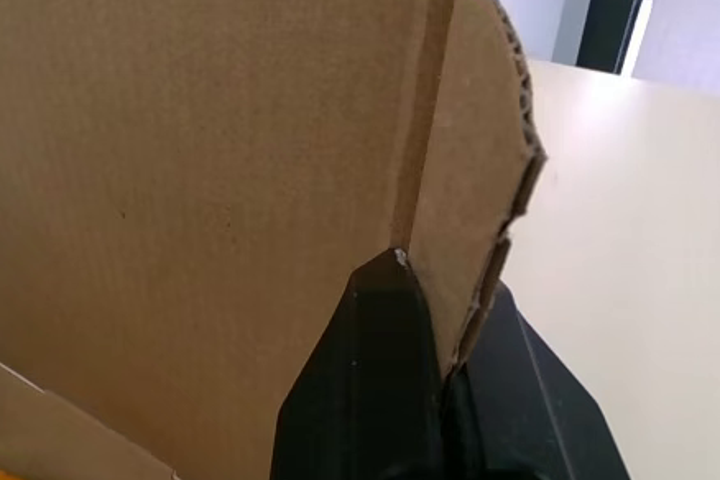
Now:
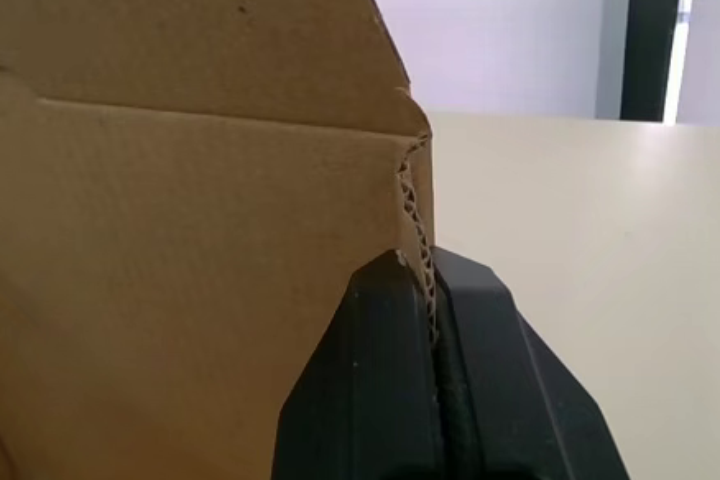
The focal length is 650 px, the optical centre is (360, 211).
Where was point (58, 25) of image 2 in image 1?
out of view
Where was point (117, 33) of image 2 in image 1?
out of view
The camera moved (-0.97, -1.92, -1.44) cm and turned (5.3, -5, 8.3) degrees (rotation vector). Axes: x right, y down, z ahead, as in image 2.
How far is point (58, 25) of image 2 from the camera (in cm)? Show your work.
Same point in image 1: out of view, so can't triangulate
Depth ~ 10.7 cm
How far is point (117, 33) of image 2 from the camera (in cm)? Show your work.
Same point in image 1: out of view, so can't triangulate
Depth ~ 10.2 cm
